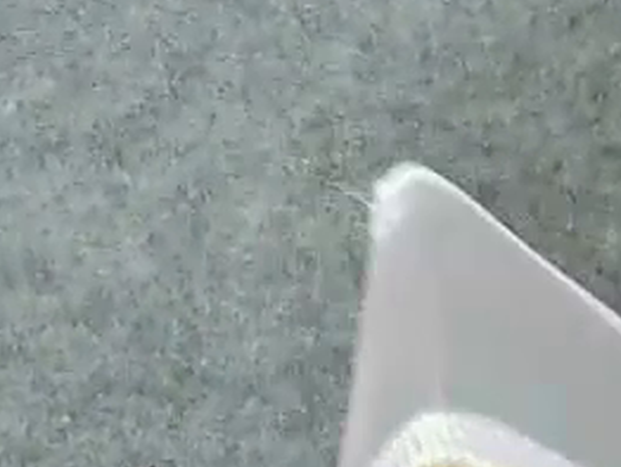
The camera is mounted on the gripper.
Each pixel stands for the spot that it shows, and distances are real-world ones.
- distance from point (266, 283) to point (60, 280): 6 centimeters
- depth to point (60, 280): 29 centimeters
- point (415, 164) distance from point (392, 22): 4 centimeters
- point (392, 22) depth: 32 centimeters
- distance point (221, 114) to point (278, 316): 6 centimeters
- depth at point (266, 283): 30 centimeters
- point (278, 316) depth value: 30 centimeters
